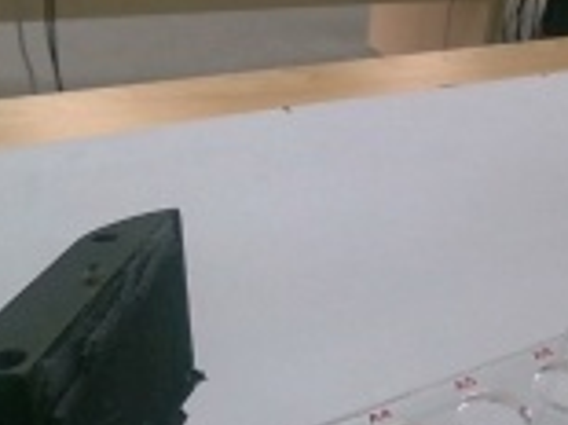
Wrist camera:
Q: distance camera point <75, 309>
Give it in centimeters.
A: Roughly 7.9 cm.
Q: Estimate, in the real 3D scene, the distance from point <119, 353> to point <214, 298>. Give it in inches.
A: Around 9.6 in, point to point.
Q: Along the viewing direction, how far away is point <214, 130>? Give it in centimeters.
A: Approximately 44.8 cm.
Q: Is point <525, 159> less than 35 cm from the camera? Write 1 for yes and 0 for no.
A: 0
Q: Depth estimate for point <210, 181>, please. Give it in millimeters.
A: About 401 mm from the camera.
